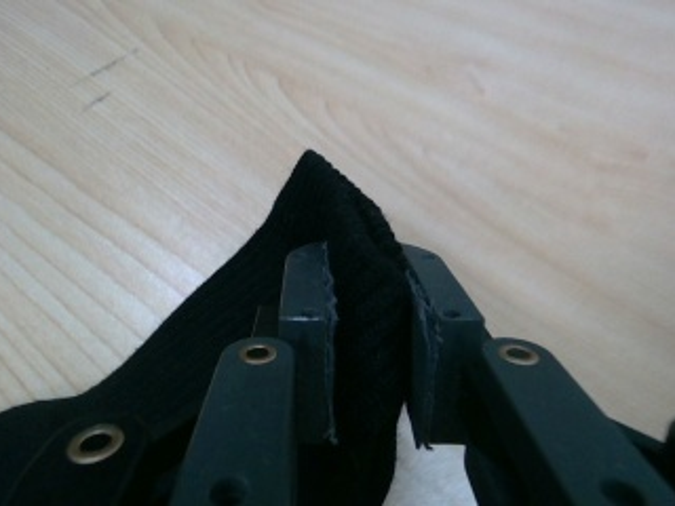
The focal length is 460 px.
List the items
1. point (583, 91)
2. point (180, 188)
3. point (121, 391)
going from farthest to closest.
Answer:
point (583, 91), point (180, 188), point (121, 391)

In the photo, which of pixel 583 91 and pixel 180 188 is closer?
pixel 180 188

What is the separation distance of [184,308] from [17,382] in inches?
2.24

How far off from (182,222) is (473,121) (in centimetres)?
13.3

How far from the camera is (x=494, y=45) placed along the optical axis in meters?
0.237

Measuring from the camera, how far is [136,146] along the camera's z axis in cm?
20.0

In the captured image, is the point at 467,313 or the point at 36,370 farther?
the point at 36,370

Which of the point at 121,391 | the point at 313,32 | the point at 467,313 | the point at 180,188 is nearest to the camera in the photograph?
the point at 467,313

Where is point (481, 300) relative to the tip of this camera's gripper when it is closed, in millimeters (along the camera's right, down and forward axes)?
(44, 10, 44)

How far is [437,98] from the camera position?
215 millimetres

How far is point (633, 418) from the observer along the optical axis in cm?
13.5

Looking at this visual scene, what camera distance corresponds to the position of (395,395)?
3.39 inches

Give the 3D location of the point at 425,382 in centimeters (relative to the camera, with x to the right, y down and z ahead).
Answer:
(1.5, 2.2, 7.8)

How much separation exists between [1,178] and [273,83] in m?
0.128

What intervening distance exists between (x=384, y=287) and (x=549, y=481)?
0.045 meters

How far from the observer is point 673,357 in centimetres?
14.5

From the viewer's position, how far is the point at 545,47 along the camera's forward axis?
0.774 ft

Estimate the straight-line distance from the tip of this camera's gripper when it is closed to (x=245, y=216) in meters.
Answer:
0.079

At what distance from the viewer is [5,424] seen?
11.6 centimetres

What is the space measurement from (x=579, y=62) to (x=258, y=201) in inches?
6.84

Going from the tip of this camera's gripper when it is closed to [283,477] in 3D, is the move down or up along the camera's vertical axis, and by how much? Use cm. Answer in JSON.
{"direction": "down", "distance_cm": 1.7}

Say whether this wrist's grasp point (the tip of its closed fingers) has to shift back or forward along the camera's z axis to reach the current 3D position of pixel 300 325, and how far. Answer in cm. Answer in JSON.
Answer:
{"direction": "back", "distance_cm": 3.7}

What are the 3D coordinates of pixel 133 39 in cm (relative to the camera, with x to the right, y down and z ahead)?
(-11.2, -11.8, 24.6)

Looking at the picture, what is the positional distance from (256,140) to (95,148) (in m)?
0.072

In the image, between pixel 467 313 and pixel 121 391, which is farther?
pixel 121 391

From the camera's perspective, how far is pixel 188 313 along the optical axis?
0.480ft

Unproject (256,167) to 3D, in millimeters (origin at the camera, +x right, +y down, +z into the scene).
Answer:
(-34, -36, 192)
